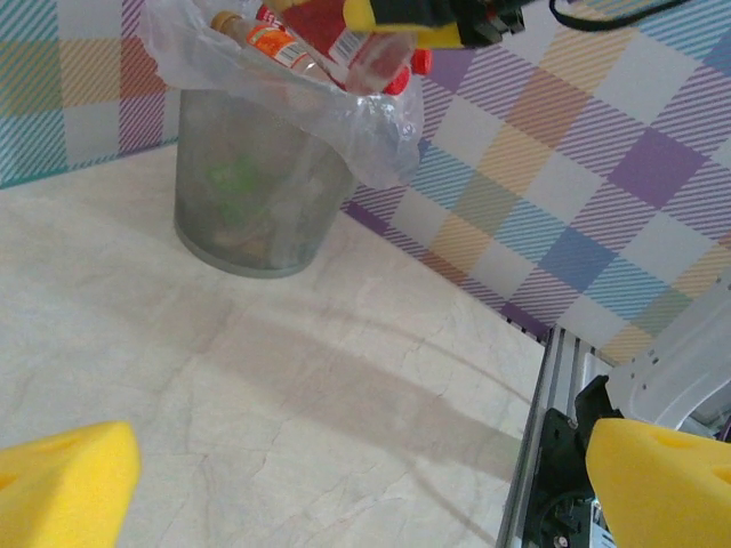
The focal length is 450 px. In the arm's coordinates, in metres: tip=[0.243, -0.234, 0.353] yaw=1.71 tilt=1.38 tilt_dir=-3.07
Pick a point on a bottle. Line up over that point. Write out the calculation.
Bottle: pixel (363, 62)
Spot straight below the gripper: below the picture
Gap right in the picture: about -0.001 m
Gap up in the picture: about 0.285 m
Picture right, in the arm's axes = (cos(yaw), sin(yaw)) = (cos(1.71), sin(1.71)) = (-0.139, 0.990)
Picture up, in the arm's axes = (-sin(yaw), cos(yaw)) = (-0.990, -0.139)
Move = gap right * picture right + gap up * picture up = -0.001 * (-0.139, 0.990) + 0.285 * (-0.990, -0.139) = (-0.282, -0.041) m
Target = tip + move = (0.243, -0.234) + (-0.282, -0.041) = (-0.039, -0.275) m
Distance to move = sqrt((-0.282)^2 + (-0.041)^2) = 0.285 m
Lined up to begin with (within 0.02 m)? 0.285 >= 0.02, so no
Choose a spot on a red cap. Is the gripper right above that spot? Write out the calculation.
Red cap: pixel (423, 62)
Spot straight below the gripper: below the picture
Gap right in the picture: about 0.065 m
Gap up in the picture: about 0.423 m
Picture right, in the arm's axes = (cos(yaw), sin(yaw)) = (cos(1.71), sin(1.71)) = (-0.139, 0.990)
Picture up, in the arm's axes = (-sin(yaw), cos(yaw)) = (-0.990, -0.139)
Move = gap right * picture right + gap up * picture up = 0.065 * (-0.139, 0.990) + 0.423 * (-0.990, -0.139) = (-0.428, 0.006) m
Target = tip + move = (0.243, -0.234) + (-0.428, 0.006) = (-0.185, -0.228) m
Distance to move = sqrt((-0.428)^2 + 0.006^2) = 0.428 m
Lined up (within 0.02 m)? 0.428 >= 0.02, so no
